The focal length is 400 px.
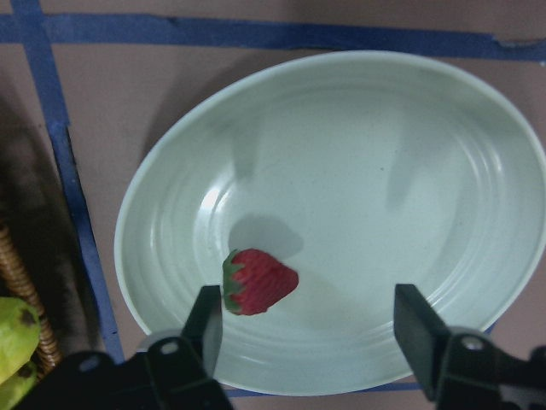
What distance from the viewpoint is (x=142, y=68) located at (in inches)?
6.02

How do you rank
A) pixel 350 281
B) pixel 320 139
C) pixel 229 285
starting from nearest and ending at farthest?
pixel 320 139 < pixel 229 285 < pixel 350 281

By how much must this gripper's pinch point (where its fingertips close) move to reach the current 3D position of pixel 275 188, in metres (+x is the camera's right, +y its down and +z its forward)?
(-0.014, -0.046, 0.021)

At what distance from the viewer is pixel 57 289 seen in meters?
0.213

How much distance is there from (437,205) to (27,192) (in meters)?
0.190

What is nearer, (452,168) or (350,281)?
(452,168)

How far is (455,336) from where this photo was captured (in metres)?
0.109

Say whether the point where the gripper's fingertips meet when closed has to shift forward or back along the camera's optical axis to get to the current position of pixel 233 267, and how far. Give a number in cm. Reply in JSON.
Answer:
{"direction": "forward", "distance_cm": 3.1}

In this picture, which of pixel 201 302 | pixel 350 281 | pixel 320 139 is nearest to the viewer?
pixel 201 302

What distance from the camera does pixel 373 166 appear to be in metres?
0.178

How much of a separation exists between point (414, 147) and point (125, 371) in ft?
0.453

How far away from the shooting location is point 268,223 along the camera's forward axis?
19.1cm

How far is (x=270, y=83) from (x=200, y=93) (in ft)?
0.119

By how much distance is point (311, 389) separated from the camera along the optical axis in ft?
0.783

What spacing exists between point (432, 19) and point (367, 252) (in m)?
0.111

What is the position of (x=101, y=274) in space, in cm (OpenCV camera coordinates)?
(-9.3, 3.7, 20.9)

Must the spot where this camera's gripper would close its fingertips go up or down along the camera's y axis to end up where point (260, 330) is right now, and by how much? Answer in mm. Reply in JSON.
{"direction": "down", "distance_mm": 34}

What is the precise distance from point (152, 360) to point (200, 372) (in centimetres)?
1.9

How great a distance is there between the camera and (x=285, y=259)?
0.204 meters

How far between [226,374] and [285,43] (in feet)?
0.575

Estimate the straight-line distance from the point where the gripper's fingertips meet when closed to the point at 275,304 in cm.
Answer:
6.6

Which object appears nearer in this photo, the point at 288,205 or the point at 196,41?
the point at 196,41

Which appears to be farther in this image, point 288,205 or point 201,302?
point 288,205

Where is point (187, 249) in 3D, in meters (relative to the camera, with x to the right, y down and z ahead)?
(-0.044, 0.022, 0.192)

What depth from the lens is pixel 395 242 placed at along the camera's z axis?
0.204 meters

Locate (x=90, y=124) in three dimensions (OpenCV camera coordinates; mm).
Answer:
(-78, -33, 164)

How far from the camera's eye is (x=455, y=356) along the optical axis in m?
0.099
